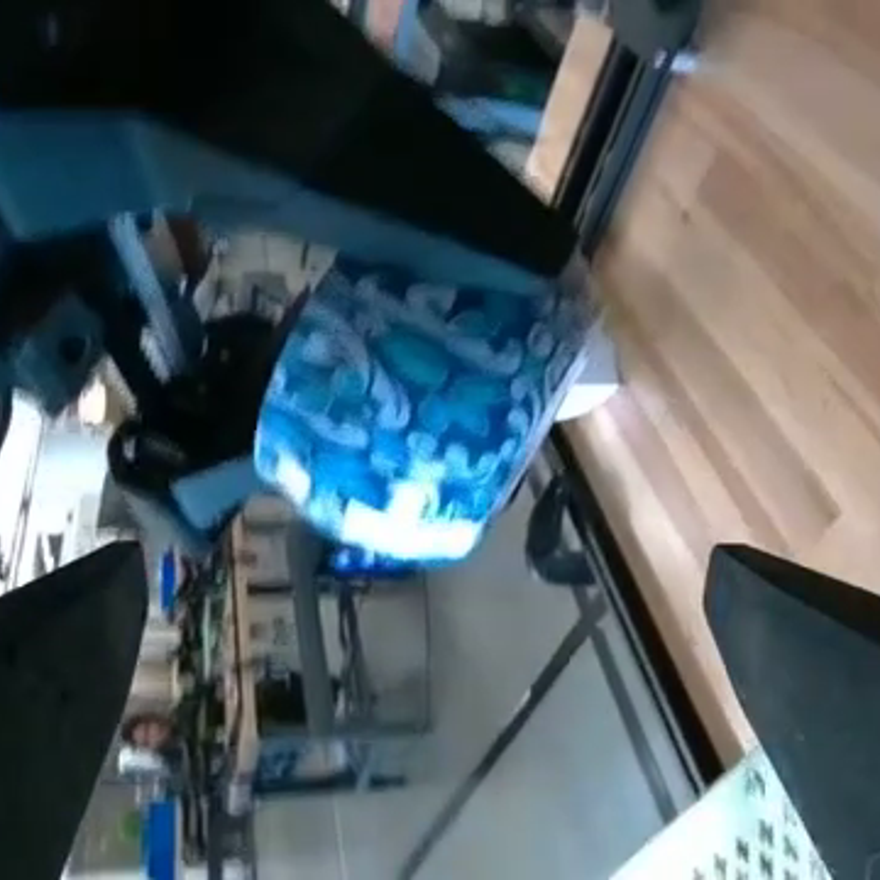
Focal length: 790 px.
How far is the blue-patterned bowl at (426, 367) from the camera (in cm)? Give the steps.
Physical span ≈ 4.0 cm
Edges: (287, 344), (547, 431)
Span in pixels = √((547 - 287)² + (431 - 344)²) = 274 px
Depth = focal length · physical span / span in pixels = 790 · 4.0 / 274 = 11.5 cm
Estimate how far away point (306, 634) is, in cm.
368.2
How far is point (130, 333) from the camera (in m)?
0.175
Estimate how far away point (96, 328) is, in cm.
16.8
